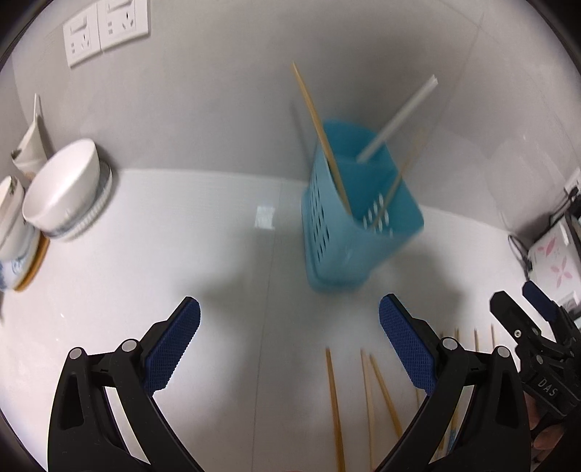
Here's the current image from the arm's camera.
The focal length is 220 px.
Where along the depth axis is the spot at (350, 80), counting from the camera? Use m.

About 0.204 meters.

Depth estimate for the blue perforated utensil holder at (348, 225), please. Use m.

Roughly 0.158 meters.

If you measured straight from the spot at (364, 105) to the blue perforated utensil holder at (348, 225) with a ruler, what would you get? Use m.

Somewhere around 0.177 meters.

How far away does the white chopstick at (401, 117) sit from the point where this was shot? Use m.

The depth is 0.208 meters.

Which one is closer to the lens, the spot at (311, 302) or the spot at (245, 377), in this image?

Closer: the spot at (245, 377)

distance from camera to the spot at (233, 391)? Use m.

Close to 0.188 meters.

